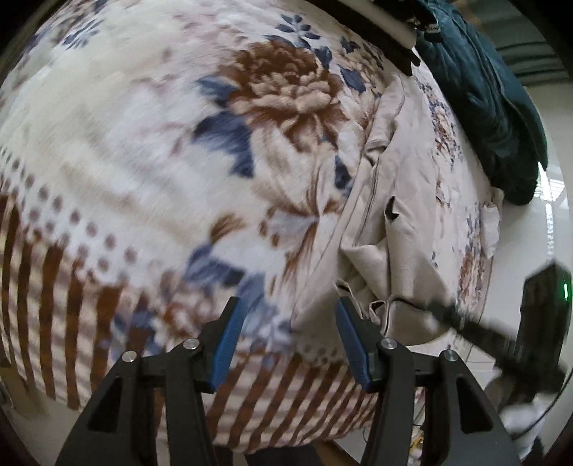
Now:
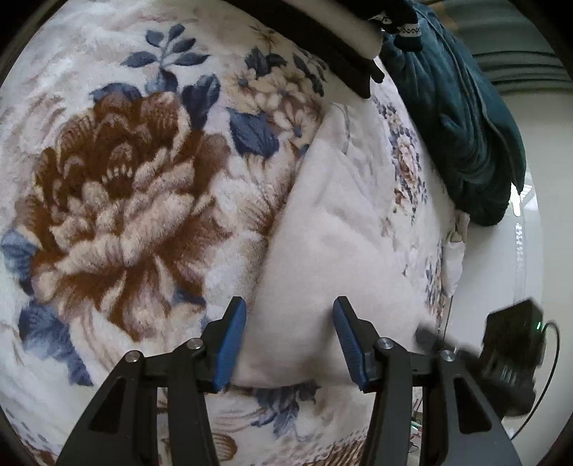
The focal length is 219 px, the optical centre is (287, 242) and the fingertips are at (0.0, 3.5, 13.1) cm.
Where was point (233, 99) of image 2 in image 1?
[339, 61]
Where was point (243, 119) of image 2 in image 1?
[346, 71]
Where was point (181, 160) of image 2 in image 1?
[322, 79]
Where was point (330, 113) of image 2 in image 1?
[391, 79]
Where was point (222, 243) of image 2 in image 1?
[345, 122]
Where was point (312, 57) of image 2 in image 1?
[373, 46]
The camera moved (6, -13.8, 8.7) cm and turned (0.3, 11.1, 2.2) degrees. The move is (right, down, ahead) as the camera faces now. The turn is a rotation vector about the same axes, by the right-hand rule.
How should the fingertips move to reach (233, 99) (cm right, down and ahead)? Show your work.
Same point in image 1: (339, 61)
Lens distortion: too large to triangulate
Depth ~ 14.0 cm
Right of the camera ~ -4.2 cm
Down from the camera ~ -11.0 cm
From the fingertips = (right, down, depth) - fingertips = (-4.2, -11.0, 14.0) - (0.0, 3.5, 13.1) = (-4.2, -14.5, 0.9) cm
If I closed now, would that point be between the fingertips? no
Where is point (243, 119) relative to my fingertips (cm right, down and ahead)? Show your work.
Same point in image 1: (346, 71)
Lens distortion: too large to triangulate
Depth ~ 14.6 cm
Right of the camera ~ -3.4 cm
Down from the camera ~ -9.4 cm
From the fingertips = (right, down, depth) - fingertips = (-3.4, -9.4, 14.6) - (0.0, 3.5, 13.1) = (-3.4, -12.9, 1.5) cm
If I closed now, would that point be between the fingertips? no
